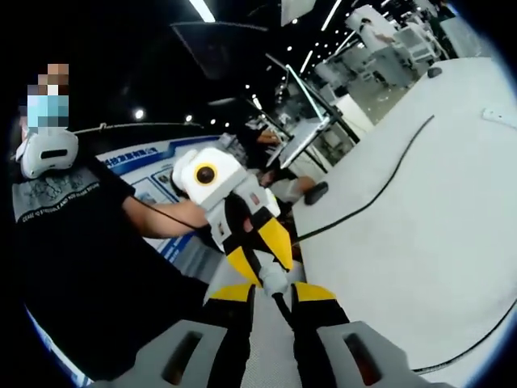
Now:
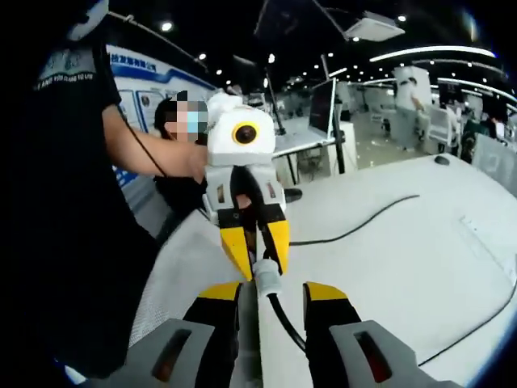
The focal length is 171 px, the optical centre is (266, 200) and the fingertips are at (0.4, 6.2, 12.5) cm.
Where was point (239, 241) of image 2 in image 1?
[240, 258]
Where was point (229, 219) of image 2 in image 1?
[230, 245]
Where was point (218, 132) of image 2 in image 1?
[187, 186]
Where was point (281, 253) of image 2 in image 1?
[279, 252]
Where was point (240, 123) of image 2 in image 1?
[195, 169]
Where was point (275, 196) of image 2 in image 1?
[259, 201]
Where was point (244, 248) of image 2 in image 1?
[245, 262]
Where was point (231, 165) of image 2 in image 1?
[221, 200]
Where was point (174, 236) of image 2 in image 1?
[216, 275]
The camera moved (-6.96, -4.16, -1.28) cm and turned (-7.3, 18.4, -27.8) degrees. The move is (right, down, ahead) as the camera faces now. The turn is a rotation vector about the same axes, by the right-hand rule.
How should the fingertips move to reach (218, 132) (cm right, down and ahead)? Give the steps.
Match in image 1: (187, 186)
Lens distortion: small
Corrected for the turn = (187, 186) rotated by (7.3, -18.4, 27.8) degrees = (131, 98)
Shift in x = 131 - 218 = -87 px
Pixels from centre = 131 - 266 = -135 px
Depth = (focal length × move right - pixels from centre × move ahead) / shift = (171 × (-6.96) - (-135) × (-1.28)) / (-87) = (-1190.16 - 172.8) / (-87) = -1362.96 / (-87) = 15.7 cm
Right of the camera ≈ -4.8 cm
Down from the camera ≈ -6.8 cm
From the fingertips = (right, down, depth) - fingertips = (-4.8, -6.8, 15.7) - (0.4, 6.2, 12.5) = (-5.2, -13.0, 3.2) cm
Between the fingers? no
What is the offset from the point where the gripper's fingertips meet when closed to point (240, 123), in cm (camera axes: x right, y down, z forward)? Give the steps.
Match in image 1: (195, 169)
Lens distortion: small
Corrected for the turn = (195, 169) rotated by (7.3, -18.4, 27.8) degrees = (151, 85)
Shift in x = 151 - 240 = -89 px
Pixels from centre = 151 - 266 = -115 px
Depth = (focal length × move right - pixels from centre × move ahead) / shift = (171 × (-6.96) - (-115) × (-1.28)) / (-89) = (-1190.16 - 147.2) / (-89) = -1337.36 / (-89) = 15.0 cm
Right of the camera ≈ -2.5 cm
Down from the camera ≈ -7.5 cm
From the fingertips = (right, down, depth) - fingertips = (-2.5, -7.5, 15.0) - (0.4, 6.2, 12.5) = (-2.9, -13.7, 2.5) cm
Between the fingers? no
